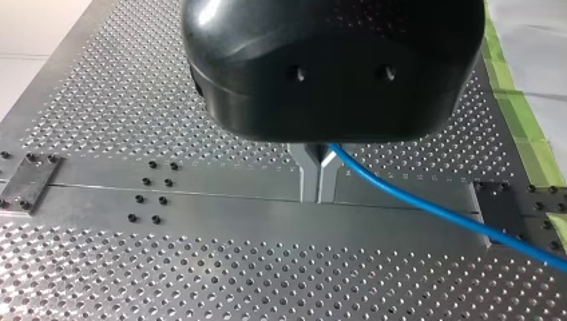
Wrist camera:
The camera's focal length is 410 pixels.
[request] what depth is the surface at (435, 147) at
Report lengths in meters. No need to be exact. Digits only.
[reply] 0.61
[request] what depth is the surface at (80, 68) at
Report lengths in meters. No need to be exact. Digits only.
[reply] 0.71
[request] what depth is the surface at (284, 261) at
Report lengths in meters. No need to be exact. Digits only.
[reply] 0.48
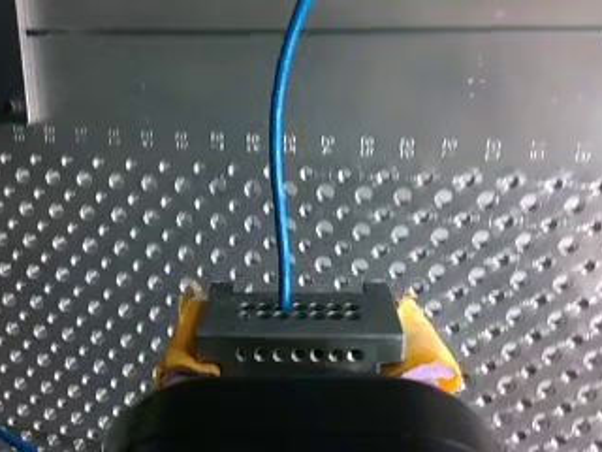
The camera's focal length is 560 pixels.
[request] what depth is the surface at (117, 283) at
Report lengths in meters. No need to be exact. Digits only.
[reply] 0.34
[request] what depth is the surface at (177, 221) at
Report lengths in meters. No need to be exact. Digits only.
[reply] 0.32
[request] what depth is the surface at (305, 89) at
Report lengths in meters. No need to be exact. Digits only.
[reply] 0.29
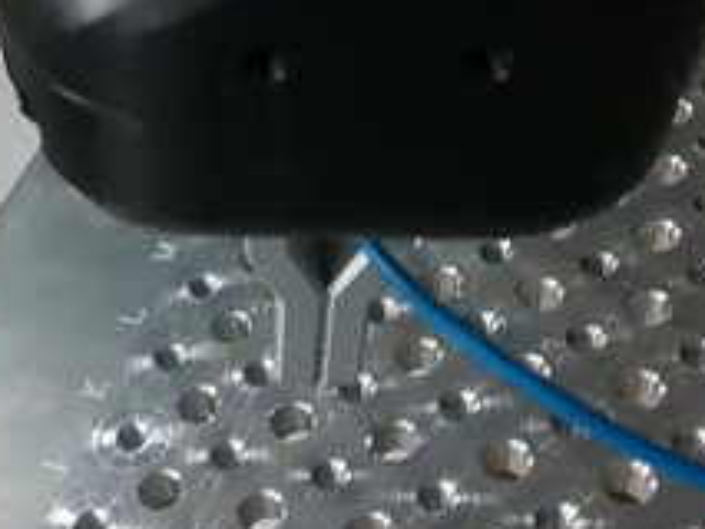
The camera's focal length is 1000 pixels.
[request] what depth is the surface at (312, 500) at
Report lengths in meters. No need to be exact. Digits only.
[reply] 0.18
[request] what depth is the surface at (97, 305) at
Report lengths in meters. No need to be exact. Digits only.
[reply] 0.22
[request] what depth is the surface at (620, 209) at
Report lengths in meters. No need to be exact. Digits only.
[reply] 0.22
